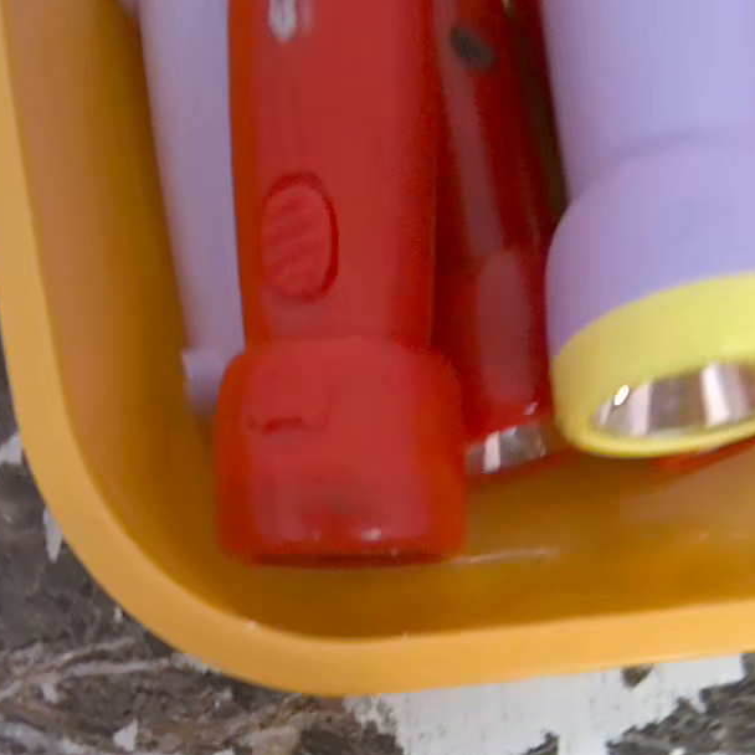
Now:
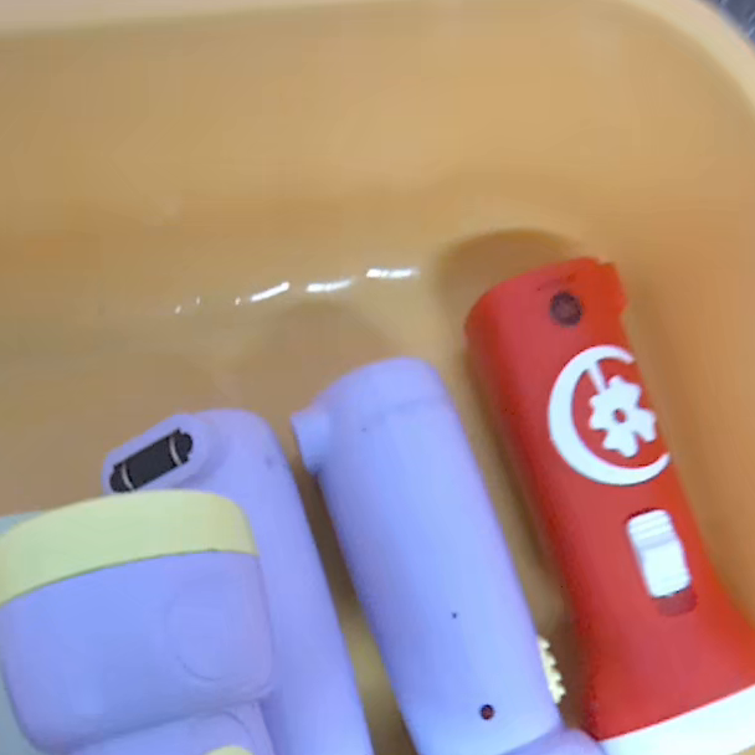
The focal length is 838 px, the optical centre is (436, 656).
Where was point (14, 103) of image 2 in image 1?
out of view
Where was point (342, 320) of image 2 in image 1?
out of view
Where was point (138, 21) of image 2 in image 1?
out of view
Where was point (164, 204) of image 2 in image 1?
out of view
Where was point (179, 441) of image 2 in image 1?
out of view
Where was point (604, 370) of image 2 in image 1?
out of view
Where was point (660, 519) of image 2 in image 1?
out of view
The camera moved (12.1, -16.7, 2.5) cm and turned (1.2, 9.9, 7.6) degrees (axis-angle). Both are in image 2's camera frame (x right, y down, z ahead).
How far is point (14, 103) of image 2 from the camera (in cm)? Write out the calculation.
Match in image 1: out of view, so can't triangulate
Depth ≈ 14.5 cm
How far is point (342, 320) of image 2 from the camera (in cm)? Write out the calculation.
Match in image 1: out of view, so can't triangulate
Depth ≈ 21.0 cm
